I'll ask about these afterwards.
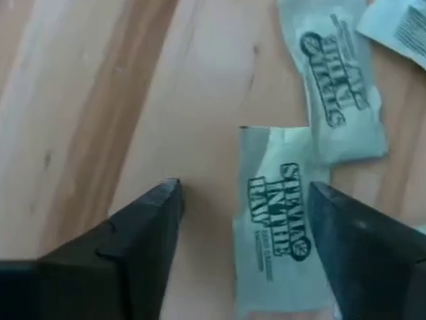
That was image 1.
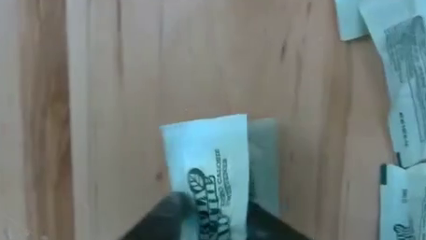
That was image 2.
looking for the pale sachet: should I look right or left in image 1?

Right

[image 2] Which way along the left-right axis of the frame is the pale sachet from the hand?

Right

